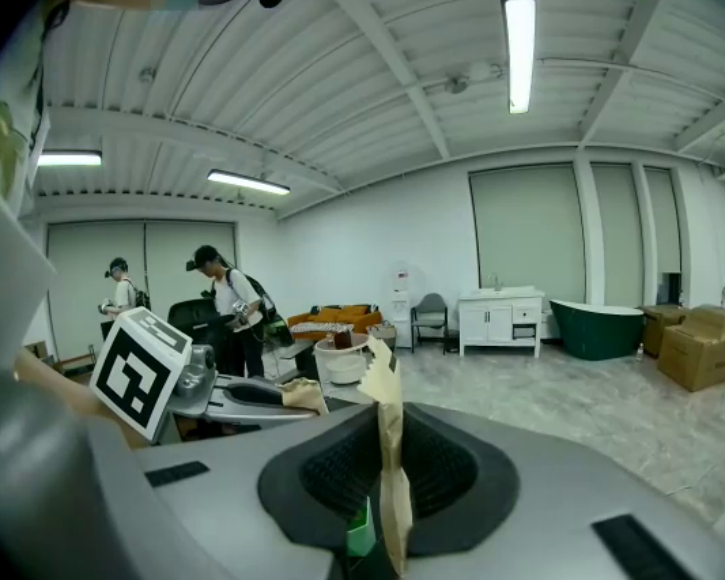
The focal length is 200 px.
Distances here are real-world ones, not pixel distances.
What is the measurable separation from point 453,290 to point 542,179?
2.292 meters

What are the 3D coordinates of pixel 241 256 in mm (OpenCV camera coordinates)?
(-2687, -752, 4332)

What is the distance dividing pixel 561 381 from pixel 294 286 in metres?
5.206

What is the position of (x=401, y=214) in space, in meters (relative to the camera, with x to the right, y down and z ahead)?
(0.664, -1.324, 3.453)

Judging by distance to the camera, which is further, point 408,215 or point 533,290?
point 408,215

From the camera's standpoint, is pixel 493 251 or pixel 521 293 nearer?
pixel 521 293

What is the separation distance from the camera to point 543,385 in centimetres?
144.9

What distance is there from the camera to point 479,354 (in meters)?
2.503

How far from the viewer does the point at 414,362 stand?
2.623 m

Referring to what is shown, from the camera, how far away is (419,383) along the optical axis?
2.080 meters

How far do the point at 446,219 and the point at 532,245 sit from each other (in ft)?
4.580

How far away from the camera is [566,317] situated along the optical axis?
1.805 m

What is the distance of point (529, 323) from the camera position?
202.7 centimetres

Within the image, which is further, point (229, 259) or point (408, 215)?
point (229, 259)

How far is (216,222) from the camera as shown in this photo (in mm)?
4030

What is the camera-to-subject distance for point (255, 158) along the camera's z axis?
250.4 cm

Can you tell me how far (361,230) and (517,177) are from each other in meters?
2.844

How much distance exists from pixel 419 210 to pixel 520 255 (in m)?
1.773

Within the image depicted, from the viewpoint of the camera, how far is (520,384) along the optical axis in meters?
1.596

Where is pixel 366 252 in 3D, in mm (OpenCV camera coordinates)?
(70, -703, 3864)

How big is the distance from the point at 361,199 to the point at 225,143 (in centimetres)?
243.8
